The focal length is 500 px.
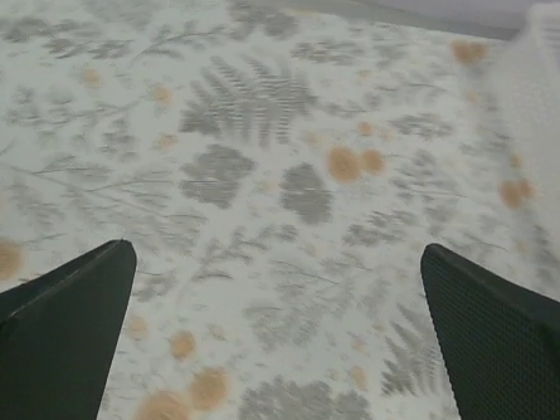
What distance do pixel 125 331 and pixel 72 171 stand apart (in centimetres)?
12.4

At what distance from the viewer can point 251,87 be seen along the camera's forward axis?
46.5 centimetres

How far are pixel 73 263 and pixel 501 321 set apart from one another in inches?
3.88

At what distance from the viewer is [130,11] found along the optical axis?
422 mm

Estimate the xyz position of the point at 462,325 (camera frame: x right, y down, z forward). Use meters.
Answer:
(0.043, 0.027, 0.116)

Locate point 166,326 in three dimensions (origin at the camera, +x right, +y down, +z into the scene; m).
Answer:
(-0.085, 0.087, 0.372)

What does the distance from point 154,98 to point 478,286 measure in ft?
1.172

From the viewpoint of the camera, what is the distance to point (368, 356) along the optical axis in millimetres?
454

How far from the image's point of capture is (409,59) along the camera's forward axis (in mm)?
592

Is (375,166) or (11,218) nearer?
(11,218)

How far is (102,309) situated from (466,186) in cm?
53.1

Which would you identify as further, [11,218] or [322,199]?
[322,199]

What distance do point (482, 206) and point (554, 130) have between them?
0.403 feet

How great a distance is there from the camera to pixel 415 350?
0.483 metres

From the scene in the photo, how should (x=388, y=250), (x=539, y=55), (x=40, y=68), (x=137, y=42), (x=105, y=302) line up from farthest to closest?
1. (x=539, y=55)
2. (x=388, y=250)
3. (x=137, y=42)
4. (x=40, y=68)
5. (x=105, y=302)

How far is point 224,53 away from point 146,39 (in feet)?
0.241

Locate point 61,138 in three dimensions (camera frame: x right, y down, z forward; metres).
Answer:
(-0.164, -0.053, 0.367)

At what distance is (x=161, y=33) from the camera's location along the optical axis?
432 millimetres

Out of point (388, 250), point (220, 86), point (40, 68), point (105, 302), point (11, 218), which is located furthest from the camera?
point (388, 250)

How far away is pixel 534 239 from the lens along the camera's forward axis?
621 mm

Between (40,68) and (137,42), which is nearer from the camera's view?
(40,68)

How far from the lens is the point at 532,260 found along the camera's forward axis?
2.003ft

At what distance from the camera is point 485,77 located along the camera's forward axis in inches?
26.02
